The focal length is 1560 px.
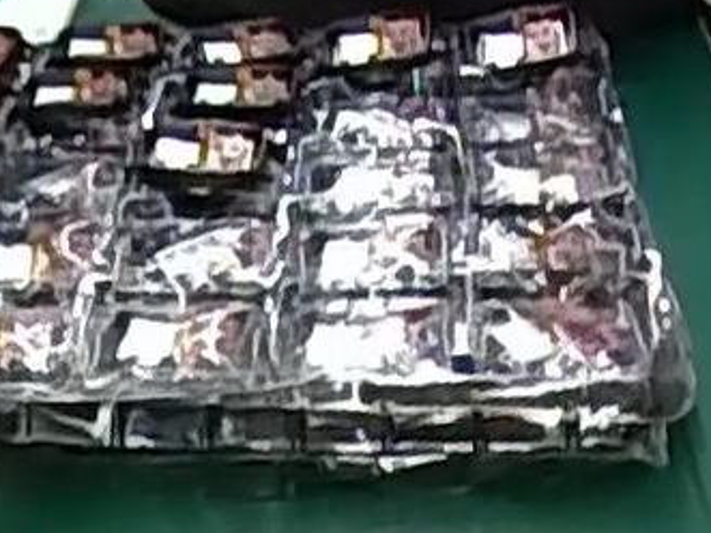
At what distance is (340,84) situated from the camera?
23.15 inches

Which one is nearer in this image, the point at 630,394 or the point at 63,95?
the point at 630,394

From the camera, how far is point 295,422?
1.416 feet

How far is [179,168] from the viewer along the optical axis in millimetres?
517

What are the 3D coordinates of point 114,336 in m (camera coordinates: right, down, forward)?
(-0.071, 0.020, 0.460)

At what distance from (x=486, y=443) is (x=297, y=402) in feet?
0.175

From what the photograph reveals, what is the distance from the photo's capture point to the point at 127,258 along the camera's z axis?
48.4cm

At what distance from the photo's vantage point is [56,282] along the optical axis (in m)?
0.472

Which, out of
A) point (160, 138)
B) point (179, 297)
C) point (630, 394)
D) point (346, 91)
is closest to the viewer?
point (630, 394)

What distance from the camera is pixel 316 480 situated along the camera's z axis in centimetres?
44.1

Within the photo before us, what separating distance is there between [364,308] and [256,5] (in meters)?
0.234

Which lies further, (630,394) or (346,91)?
(346,91)

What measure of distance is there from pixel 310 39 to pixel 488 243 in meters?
0.158

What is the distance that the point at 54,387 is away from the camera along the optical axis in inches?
16.84

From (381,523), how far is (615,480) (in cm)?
6.9

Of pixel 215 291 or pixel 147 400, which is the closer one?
pixel 147 400

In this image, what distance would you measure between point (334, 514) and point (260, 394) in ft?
0.131

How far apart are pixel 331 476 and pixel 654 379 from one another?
0.306ft

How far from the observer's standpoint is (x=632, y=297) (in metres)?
0.463

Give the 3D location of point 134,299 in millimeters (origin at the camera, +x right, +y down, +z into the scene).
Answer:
(-66, 10, 469)

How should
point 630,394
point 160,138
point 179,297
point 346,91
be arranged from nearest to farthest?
point 630,394
point 179,297
point 160,138
point 346,91

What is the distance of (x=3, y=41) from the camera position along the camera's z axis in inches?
24.77

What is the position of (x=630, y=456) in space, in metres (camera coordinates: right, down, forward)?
(0.077, 0.053, 0.437)
